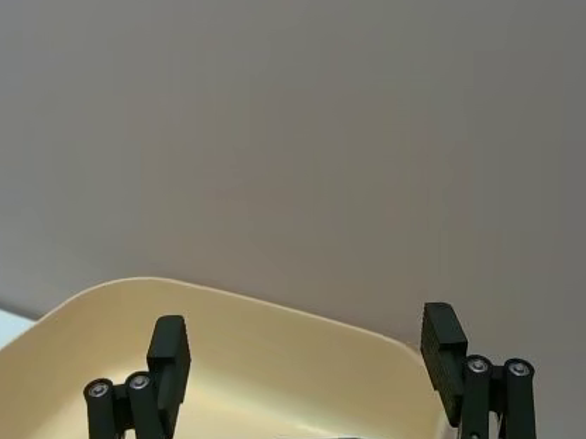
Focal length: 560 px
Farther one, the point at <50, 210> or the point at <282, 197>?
point at <50, 210>
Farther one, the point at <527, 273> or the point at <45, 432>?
point at <45, 432>
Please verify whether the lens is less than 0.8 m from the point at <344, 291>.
yes
